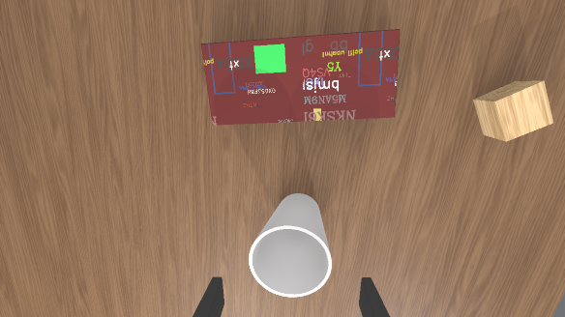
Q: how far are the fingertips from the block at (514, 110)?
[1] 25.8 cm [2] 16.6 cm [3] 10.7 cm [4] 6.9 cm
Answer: [1] 25.8 cm
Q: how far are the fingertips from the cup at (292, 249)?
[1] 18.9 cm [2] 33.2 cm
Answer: [1] 18.9 cm
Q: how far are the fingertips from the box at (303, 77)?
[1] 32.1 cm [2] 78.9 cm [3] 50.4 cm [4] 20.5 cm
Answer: [4] 20.5 cm
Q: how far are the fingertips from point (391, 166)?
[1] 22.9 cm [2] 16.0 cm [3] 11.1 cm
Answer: [1] 22.9 cm
